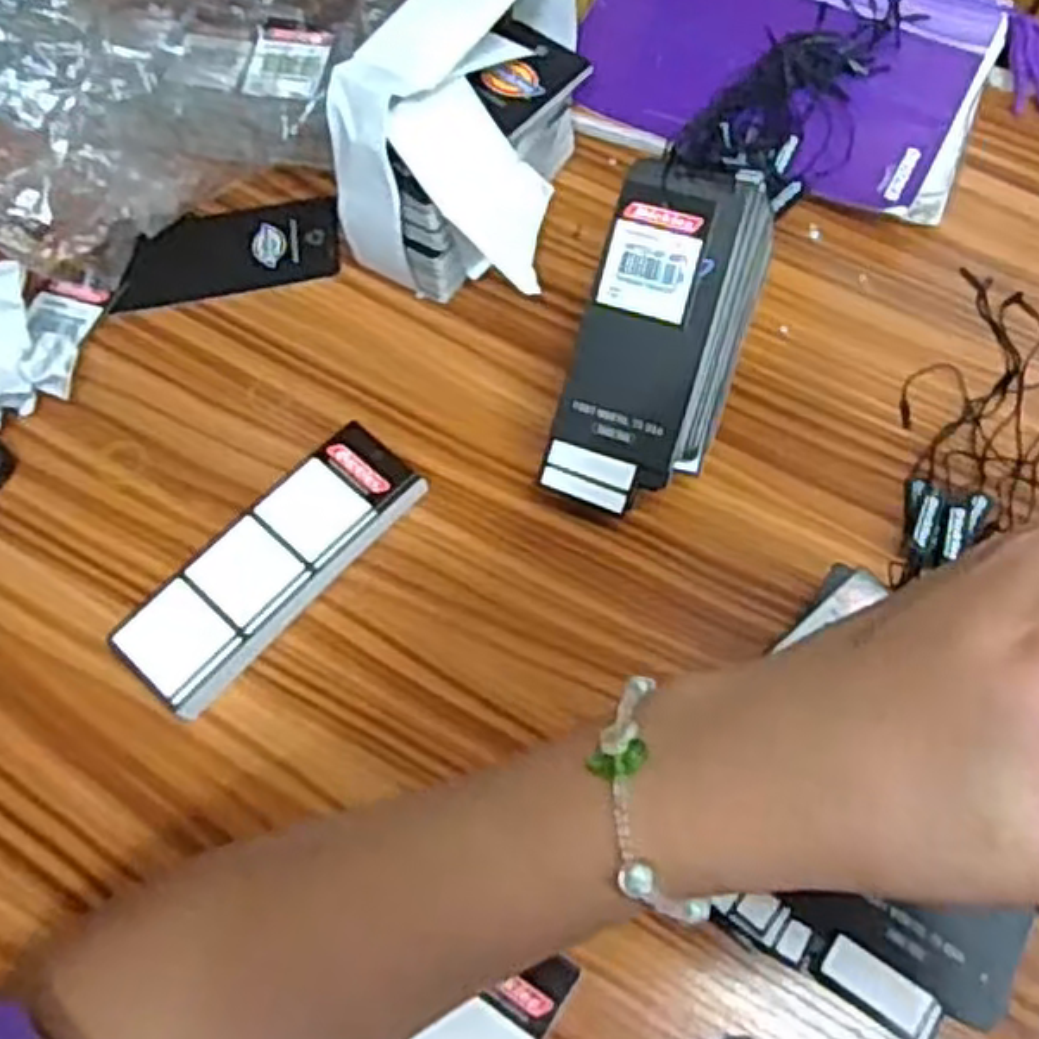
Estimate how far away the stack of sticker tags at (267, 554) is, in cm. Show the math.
Endpoints: (144, 685), (388, 448)
Actual size ~ 13.0 cm
Apparent size = sqrt((388 - 144)**2 + (685 - 448)**2) = 340 px
Focal length ~ 1100 px
Distance = focal length * actual size / apparent size = 1100 * 13.0 / 340 = 42.1 cm
